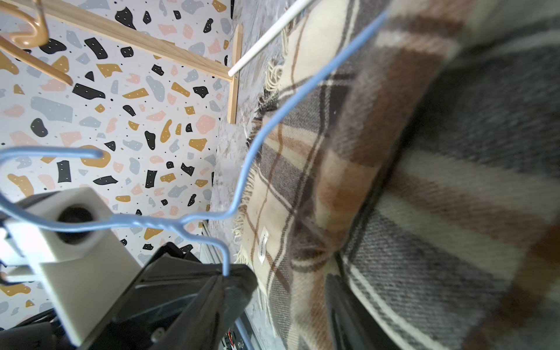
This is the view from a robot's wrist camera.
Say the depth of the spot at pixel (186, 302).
116 mm
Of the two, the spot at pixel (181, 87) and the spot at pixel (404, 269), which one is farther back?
the spot at pixel (181, 87)
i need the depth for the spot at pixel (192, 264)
131 mm
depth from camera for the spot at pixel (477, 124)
86 mm
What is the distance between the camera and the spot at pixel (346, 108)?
90 mm
